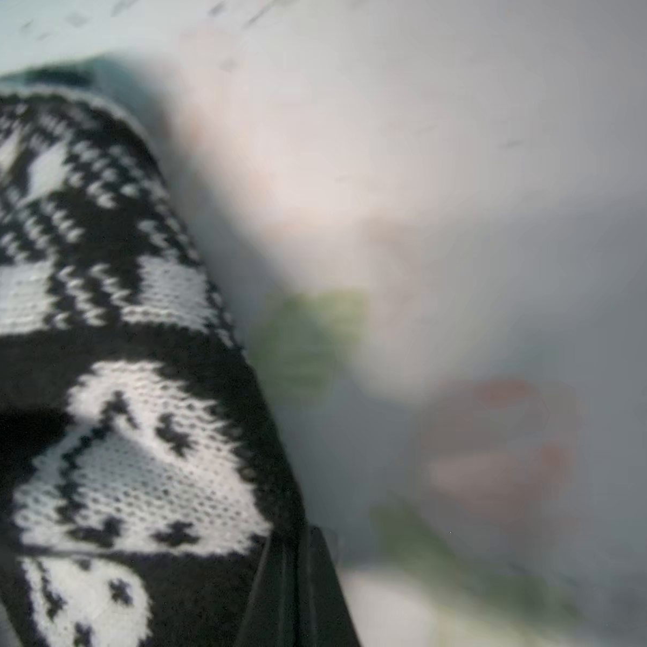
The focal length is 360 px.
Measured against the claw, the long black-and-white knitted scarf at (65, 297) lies left.
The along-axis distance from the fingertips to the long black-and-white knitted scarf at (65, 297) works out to 24 millimeters.
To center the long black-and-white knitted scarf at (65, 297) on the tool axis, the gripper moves 57 millimeters to the left and 53 millimeters up.
